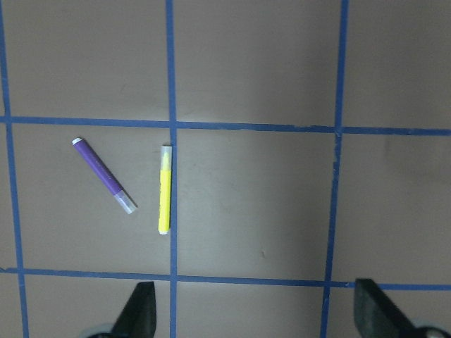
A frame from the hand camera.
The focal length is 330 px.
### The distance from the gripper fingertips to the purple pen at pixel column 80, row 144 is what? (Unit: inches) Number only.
15.6

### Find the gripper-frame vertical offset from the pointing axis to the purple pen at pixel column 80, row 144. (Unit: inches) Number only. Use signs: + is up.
2.3

